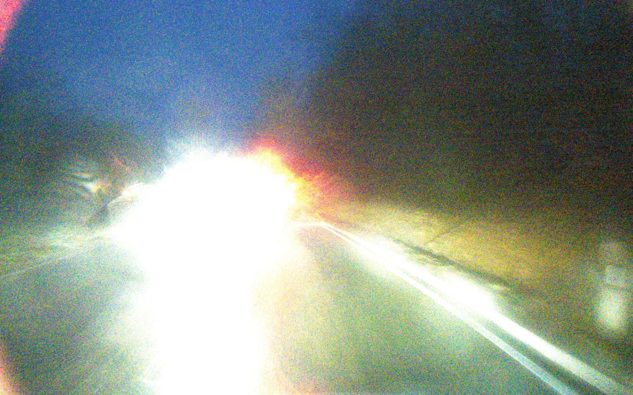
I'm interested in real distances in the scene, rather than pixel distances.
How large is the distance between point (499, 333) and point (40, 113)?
47512mm

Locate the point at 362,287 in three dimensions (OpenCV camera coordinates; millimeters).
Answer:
(780, 1454, 9160)

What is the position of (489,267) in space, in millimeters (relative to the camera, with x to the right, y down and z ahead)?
(3432, 1332, 10652)

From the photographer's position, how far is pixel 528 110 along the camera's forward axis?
55.8 feet

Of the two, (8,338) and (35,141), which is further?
(35,141)

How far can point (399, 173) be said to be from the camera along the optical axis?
30.7 metres

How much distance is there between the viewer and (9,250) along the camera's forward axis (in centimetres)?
1270

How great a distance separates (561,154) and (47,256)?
12.7m

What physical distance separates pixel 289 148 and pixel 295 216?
3292 cm

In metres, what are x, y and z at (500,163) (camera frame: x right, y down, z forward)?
(5.58, -0.97, 16.24)

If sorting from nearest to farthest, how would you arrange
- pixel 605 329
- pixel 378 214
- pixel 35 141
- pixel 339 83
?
1. pixel 605 329
2. pixel 378 214
3. pixel 339 83
4. pixel 35 141

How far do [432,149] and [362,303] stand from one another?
61.4ft

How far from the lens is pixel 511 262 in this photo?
1001 centimetres

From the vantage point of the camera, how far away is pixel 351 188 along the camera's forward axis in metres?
38.6

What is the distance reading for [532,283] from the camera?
29.1ft

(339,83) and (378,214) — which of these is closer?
(378,214)

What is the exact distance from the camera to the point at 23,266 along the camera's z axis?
1065cm

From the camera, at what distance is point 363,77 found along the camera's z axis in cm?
3329

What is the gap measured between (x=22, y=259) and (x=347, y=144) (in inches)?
1280

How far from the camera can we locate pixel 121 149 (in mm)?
53306

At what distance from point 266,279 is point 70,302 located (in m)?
3.26

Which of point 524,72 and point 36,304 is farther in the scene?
point 524,72

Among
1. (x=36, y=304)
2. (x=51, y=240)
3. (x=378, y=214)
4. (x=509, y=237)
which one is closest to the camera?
(x=36, y=304)
